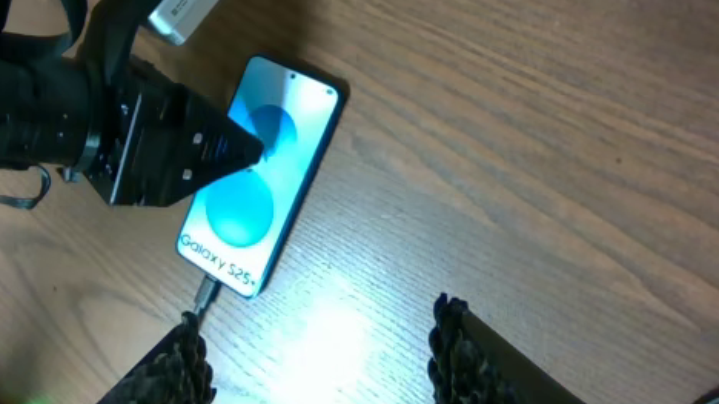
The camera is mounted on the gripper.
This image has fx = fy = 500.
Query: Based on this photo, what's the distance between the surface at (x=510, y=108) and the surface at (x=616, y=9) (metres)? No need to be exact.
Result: 0.07 metres
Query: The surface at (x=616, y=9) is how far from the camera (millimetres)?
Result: 274 millimetres
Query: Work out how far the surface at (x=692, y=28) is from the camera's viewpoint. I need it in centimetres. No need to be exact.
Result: 27 centimetres
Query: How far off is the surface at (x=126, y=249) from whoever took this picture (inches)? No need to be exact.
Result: 15 inches
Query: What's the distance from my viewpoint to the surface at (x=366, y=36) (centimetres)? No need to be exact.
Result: 31 centimetres
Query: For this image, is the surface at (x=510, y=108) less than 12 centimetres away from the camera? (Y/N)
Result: N
